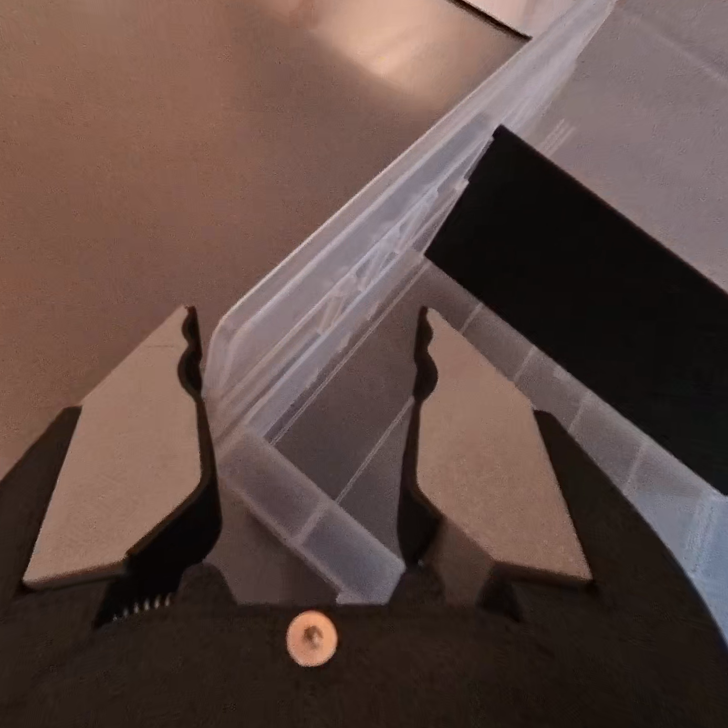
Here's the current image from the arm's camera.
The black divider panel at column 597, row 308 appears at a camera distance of 7.6 inches.
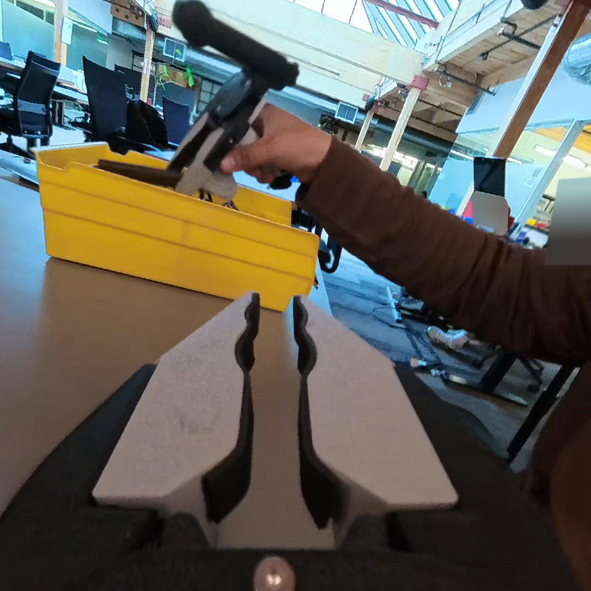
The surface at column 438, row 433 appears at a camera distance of 3.0 inches.
